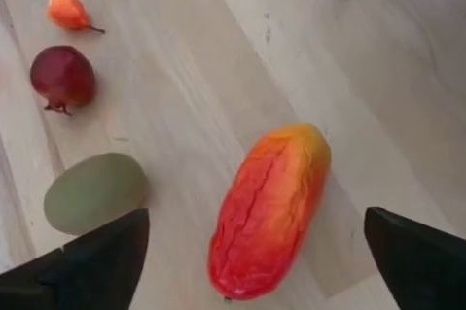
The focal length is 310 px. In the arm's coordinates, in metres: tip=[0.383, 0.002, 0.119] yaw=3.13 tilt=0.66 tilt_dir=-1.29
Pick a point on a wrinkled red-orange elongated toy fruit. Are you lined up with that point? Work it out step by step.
Wrinkled red-orange elongated toy fruit: pixel (273, 195)
Going straight down, the gripper lands at: (271, 232)
Offset right in the picture ~ 0.002 m
Offset up in the picture ~ 0.020 m
Picture right, in the arm's axes = (cos(yaw), sin(yaw)) = (cos(3.13), sin(3.13)) = (-1.000, 0.012)
Picture up, in the arm's axes = (-sin(yaw), cos(yaw)) = (-0.012, -1.000)
Move = offset right * picture right + offset up * picture up = 0.002 * (-1.000, 0.012) + 0.020 * (-0.012, -1.000) = (-0.002, -0.020) m
New position = tip + move = (0.383, 0.002) + (-0.002, -0.020) = (0.381, -0.018) m
Distance to move = sqrt((-0.002)**2 + (-0.020)**2) = 0.02010 m
Lined up (within 0.02 m)? 0.02010 >= 0.02, so no
